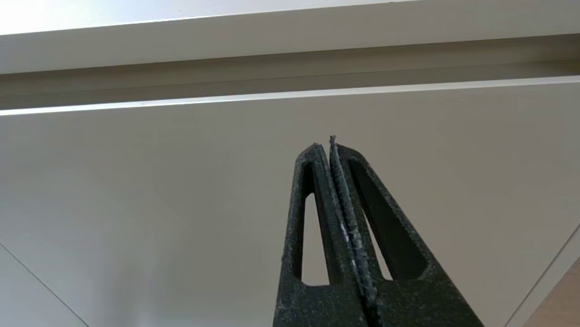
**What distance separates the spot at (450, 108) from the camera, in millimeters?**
273 millimeters

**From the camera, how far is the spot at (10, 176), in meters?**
0.339 meters

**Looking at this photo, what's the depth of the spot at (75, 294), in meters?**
0.501 meters

